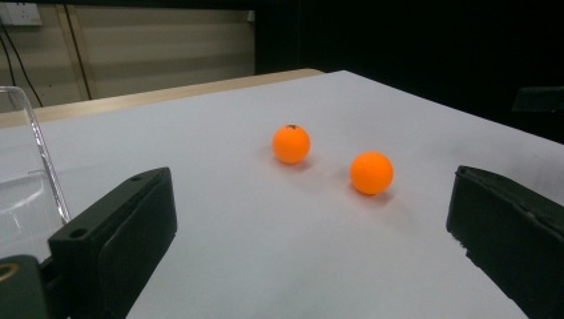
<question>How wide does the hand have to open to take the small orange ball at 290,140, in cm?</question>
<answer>About 3.8 cm</answer>
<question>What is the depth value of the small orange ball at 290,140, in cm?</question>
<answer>About 28.8 cm</answer>
